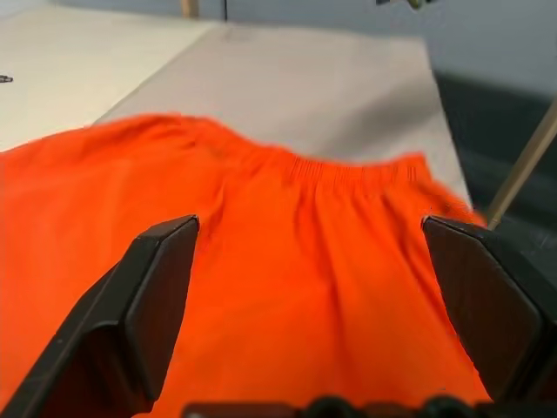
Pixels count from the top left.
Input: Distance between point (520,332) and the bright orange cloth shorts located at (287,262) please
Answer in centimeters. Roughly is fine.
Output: 16
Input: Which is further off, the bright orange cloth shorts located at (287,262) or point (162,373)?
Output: bright orange cloth shorts located at (287,262)
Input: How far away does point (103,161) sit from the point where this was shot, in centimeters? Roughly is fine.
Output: 27
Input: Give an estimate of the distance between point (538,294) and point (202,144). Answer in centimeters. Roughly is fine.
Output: 26
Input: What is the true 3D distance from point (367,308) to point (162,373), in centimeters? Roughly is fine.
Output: 14
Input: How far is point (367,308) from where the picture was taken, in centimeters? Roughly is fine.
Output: 19
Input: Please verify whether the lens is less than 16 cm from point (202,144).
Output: No
